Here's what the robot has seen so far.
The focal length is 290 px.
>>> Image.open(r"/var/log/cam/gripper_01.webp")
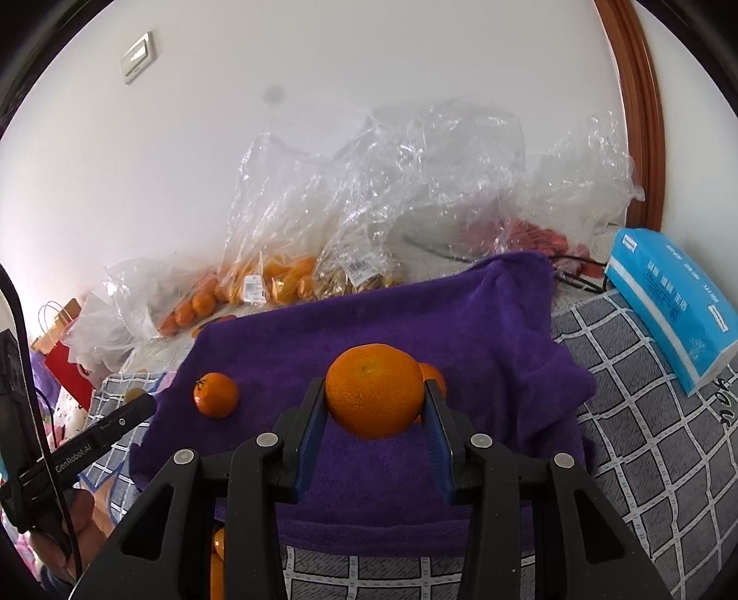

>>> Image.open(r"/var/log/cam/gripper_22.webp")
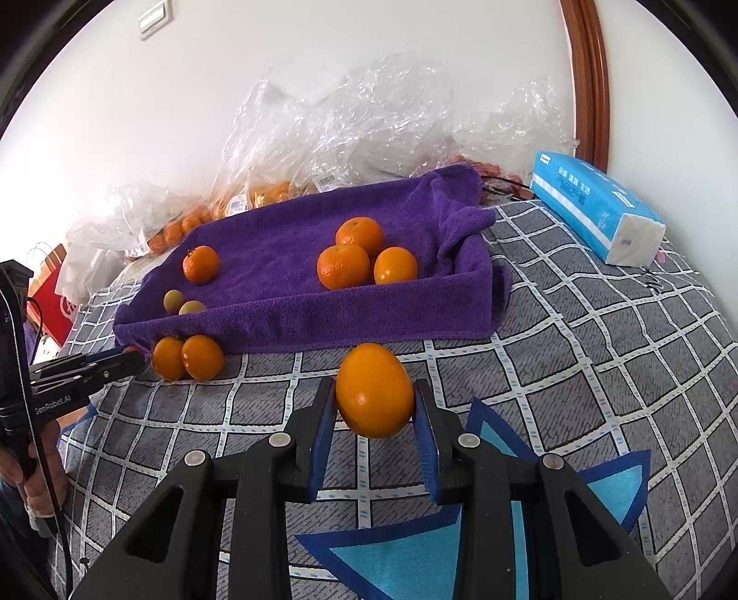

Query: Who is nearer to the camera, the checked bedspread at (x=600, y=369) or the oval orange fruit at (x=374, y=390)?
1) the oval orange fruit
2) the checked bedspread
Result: 1
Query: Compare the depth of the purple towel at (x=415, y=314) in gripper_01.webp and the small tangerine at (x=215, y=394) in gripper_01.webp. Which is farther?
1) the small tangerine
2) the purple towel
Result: 2
